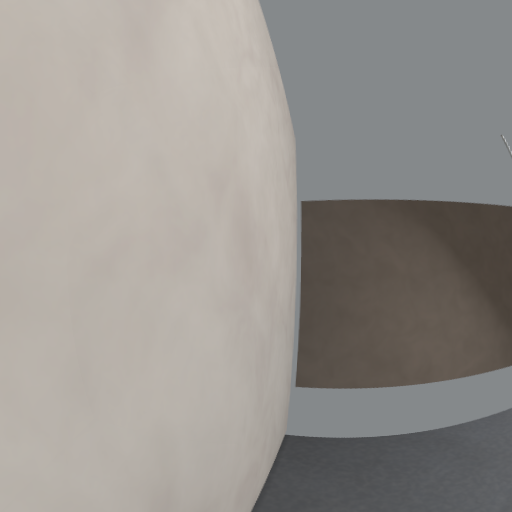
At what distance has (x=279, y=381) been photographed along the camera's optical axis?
1.356m

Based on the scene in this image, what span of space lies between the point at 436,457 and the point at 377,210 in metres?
3.629

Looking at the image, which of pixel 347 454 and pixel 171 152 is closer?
pixel 171 152

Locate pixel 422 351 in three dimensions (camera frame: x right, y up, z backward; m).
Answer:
(2.581, -1.481, -2.900)

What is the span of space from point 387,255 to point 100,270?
3.952m

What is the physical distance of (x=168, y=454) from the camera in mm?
303

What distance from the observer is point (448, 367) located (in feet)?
8.775

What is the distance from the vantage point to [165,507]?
247 mm

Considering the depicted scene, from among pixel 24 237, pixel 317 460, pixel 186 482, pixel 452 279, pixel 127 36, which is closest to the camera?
pixel 24 237

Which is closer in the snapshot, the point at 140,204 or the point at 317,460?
the point at 140,204

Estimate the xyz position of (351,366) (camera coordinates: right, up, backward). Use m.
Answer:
(1.441, -1.668, -3.171)

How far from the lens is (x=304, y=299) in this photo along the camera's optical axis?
3.649 metres

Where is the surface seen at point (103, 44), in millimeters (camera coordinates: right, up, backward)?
(-198, 274, -179)

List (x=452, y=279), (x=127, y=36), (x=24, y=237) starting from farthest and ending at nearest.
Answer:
1. (x=452, y=279)
2. (x=127, y=36)
3. (x=24, y=237)

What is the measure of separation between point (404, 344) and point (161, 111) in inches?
156.07

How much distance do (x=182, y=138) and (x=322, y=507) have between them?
5.387ft

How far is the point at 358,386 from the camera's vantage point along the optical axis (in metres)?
3.049

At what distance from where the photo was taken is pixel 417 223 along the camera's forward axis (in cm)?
343.2

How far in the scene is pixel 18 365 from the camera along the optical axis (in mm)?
121

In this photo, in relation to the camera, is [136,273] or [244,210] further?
[244,210]

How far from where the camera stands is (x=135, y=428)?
0.818 feet

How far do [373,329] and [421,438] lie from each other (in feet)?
6.776

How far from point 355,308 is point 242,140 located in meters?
3.309
